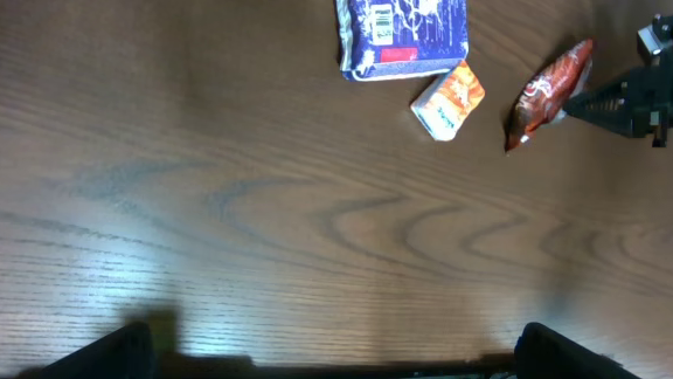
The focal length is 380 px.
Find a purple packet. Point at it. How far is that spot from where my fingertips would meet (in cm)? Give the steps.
Where the fingertips would meet: at (328, 343), depth ≈ 9.5 cm
Purple packet: at (404, 33), depth ≈ 34.7 cm
Forward = object depth − fingertip depth = 34.7 − 9.5 = 25.2 cm
Right of the fingertips ≈ 6.7 cm
Down from the fingertips ≈ -19.5 cm
Distance = √(forward² + right² + down²) = √(25.2² + 6.7² + (-19.5)²) = 32.6 cm
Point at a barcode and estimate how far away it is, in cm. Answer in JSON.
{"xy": [379, 15], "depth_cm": 33.7}
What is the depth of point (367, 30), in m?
0.334
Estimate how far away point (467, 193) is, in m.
0.473
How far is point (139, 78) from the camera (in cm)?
31.4
